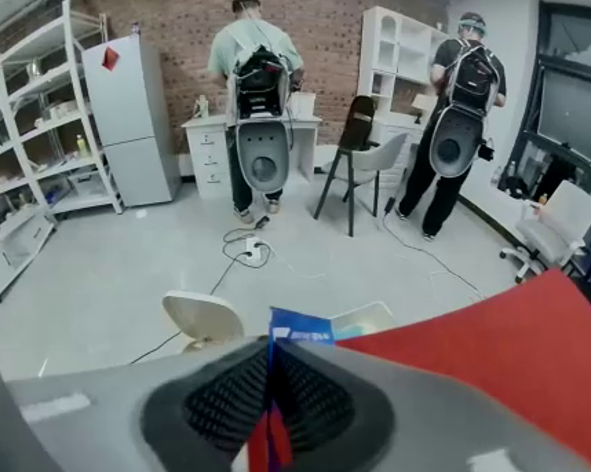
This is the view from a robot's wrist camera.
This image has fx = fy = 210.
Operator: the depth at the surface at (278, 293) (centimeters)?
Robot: Approximately 115 cm
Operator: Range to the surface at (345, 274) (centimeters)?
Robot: Approximately 129 cm
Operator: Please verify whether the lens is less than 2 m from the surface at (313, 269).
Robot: Yes
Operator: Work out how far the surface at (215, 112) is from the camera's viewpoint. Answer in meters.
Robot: Approximately 1.90 m
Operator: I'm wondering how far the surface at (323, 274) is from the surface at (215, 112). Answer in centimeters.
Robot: Approximately 196 cm
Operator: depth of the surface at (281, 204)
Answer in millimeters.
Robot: Approximately 1914 mm
